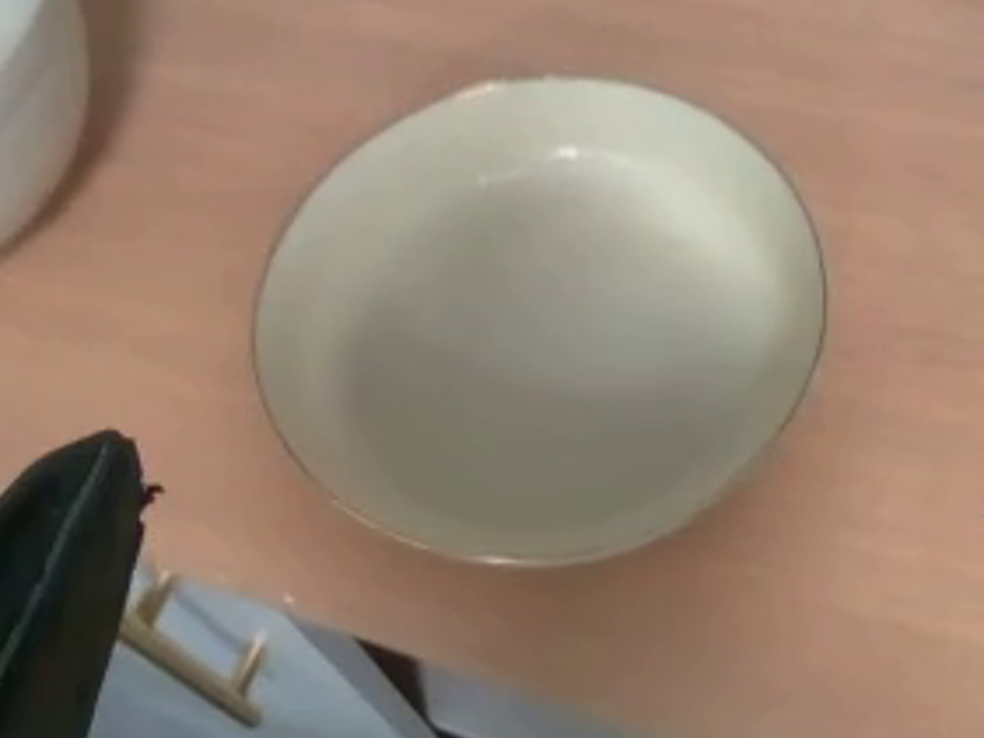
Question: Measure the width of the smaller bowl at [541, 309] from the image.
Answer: Somewhere near 6.1 in.

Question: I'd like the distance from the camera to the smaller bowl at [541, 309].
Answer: Depth: 12.9 in.

